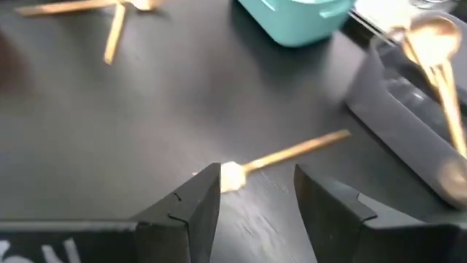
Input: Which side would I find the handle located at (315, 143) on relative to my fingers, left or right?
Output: Right.
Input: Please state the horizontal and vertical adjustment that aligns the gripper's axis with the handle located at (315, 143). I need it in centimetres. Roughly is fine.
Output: Right 8 cm, down 5 cm.
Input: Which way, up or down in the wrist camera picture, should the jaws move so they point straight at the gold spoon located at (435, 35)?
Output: Up.
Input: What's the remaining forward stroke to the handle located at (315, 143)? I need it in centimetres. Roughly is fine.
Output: About 15 cm.
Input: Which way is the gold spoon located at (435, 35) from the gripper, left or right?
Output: Right.
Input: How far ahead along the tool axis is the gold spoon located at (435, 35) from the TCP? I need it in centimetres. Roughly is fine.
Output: About 19 cm.
